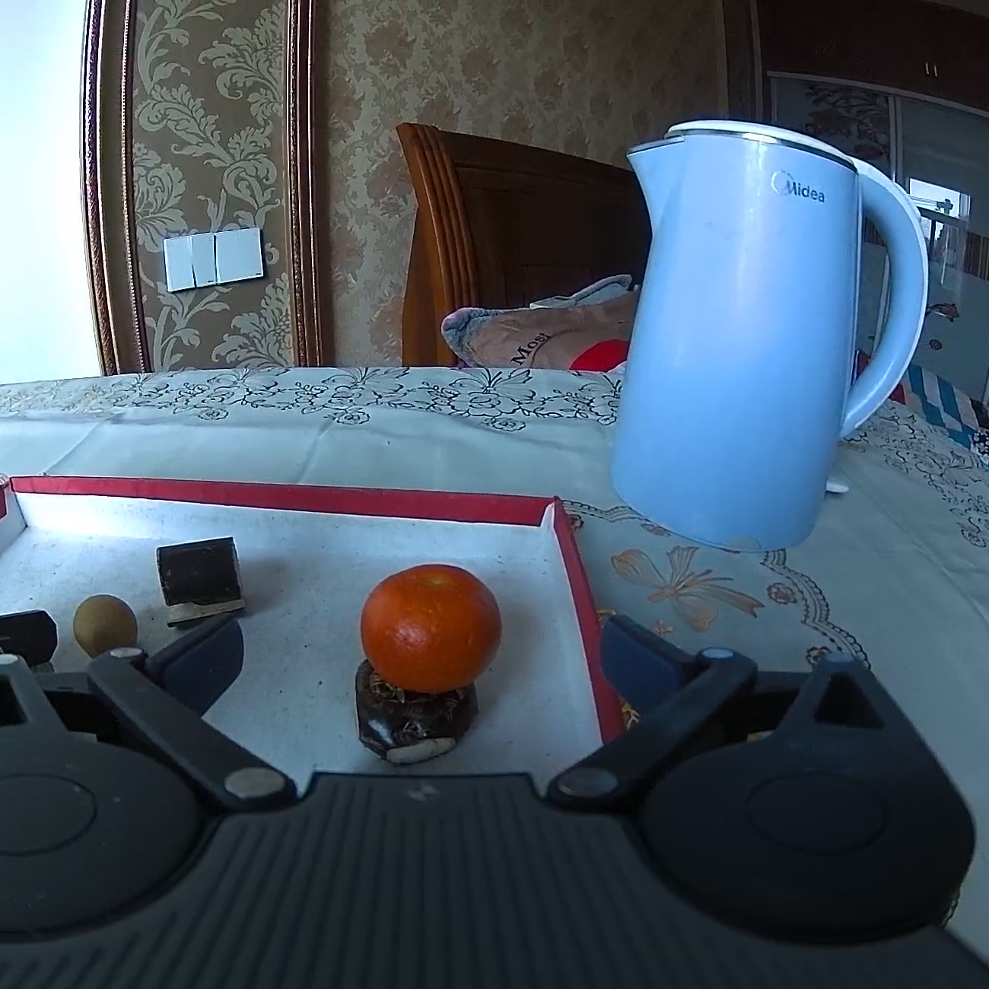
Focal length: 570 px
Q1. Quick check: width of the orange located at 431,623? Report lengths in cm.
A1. To fit around the orange located at 431,623, the fingers should spread 4.3 cm.

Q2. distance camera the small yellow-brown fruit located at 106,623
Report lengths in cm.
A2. The estimated depth of the small yellow-brown fruit located at 106,623 from the camera is 18.9 cm.

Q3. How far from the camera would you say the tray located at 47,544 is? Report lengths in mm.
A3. The tray located at 47,544 appears at a camera distance of 277 mm.

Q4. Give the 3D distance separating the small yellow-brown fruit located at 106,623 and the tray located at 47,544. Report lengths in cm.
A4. The small yellow-brown fruit located at 106,623 and the tray located at 47,544 are 13.2 cm apart.

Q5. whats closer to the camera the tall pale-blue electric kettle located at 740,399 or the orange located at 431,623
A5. Of the tall pale-blue electric kettle located at 740,399 and the orange located at 431,623, the shallower in depth is the orange.

